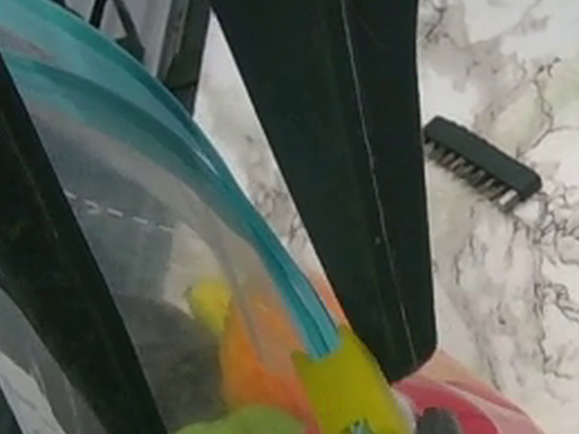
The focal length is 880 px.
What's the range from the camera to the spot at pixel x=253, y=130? about 53.0 cm
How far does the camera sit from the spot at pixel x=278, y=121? about 12.2 cm
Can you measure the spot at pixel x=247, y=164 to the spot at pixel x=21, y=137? about 42.8 cm
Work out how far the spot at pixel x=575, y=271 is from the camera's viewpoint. about 37.9 cm
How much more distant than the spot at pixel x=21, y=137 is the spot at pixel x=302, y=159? about 3.1 cm
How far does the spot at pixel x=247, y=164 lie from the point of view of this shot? about 51.4 cm
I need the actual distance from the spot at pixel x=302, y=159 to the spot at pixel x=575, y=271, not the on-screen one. about 29.1 cm
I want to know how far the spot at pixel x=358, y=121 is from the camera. about 9.8 cm
